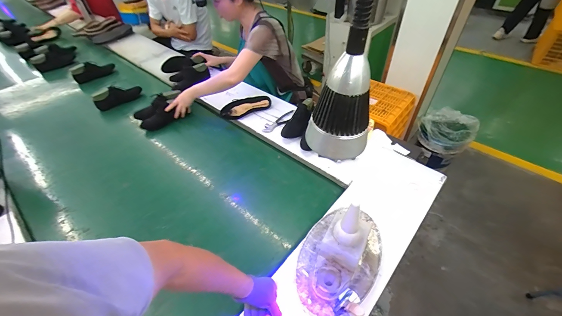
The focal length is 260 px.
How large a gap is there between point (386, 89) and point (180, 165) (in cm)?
131.1

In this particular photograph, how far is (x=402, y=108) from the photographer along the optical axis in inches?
59.46

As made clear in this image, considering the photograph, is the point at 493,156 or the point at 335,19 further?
the point at 493,156

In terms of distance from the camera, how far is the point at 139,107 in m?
1.436

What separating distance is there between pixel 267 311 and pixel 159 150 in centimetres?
87.7

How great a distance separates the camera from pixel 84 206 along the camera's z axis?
1006 millimetres

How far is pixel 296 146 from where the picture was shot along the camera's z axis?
3.492ft

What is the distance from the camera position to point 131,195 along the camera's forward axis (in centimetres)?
102.0

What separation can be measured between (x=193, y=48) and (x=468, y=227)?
2.463 meters

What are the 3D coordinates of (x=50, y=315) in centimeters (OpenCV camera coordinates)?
(-16.3, 11.1, 18.0)

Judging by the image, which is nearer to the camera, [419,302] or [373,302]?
[373,302]

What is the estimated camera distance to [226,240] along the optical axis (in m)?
0.840

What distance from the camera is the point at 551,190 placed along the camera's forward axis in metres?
1.796

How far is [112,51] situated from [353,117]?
2.708 m

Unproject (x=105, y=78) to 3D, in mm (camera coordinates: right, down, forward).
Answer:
(-1235, -561, 1796)

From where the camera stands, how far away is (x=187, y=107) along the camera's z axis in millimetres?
1320

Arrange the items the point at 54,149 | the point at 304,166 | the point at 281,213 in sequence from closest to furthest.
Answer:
the point at 281,213 < the point at 304,166 < the point at 54,149

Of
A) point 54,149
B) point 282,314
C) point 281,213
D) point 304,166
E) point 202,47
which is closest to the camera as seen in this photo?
point 282,314

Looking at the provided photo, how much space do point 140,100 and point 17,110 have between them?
907 millimetres

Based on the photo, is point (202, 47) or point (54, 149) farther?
point (202, 47)

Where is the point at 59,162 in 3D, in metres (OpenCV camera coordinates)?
(-1.041, 0.019, 1.200)

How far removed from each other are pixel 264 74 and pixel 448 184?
1554 mm

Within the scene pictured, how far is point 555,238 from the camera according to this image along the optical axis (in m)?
1.585
